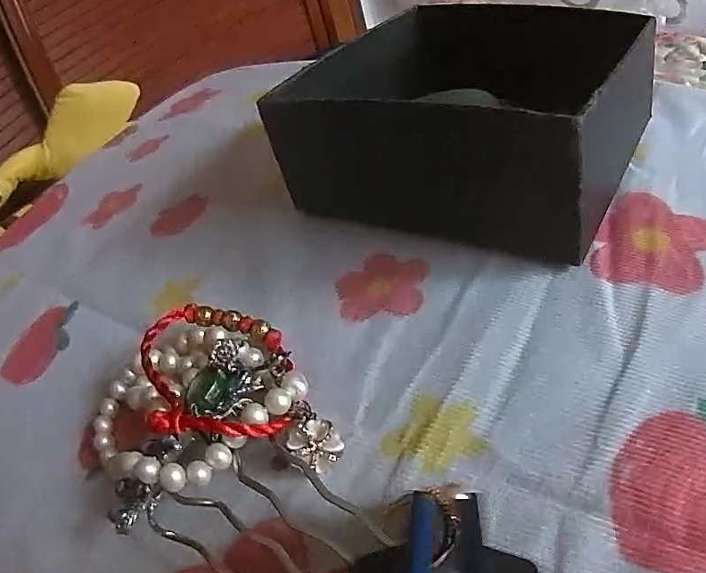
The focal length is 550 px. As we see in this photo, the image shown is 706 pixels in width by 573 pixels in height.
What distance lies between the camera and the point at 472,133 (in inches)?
6.37

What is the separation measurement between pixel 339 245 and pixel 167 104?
1.100 feet

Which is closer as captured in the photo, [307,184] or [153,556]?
[153,556]

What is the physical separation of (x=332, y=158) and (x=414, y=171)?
3.6 centimetres

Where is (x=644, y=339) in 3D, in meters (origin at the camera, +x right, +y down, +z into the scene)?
(0.086, 0.014, 0.147)

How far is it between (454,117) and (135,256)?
0.182m

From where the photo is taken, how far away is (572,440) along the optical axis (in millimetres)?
130

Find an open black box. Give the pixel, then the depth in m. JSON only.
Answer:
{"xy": [465, 148], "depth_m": 0.167}

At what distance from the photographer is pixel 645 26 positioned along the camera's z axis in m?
0.189

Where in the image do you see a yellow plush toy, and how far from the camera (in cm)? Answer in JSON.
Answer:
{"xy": [82, 130], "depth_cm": 64.8}

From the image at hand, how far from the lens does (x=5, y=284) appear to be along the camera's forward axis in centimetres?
31.1

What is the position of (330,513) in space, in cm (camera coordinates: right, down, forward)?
(-0.7, 5.9, 13.5)

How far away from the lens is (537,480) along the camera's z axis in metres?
0.125

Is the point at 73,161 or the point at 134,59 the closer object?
the point at 73,161

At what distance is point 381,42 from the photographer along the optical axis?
0.256 metres

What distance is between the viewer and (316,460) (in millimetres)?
146

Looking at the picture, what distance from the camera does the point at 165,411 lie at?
148mm

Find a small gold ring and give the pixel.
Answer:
(445, 543)

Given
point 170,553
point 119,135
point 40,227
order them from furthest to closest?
1. point 119,135
2. point 40,227
3. point 170,553
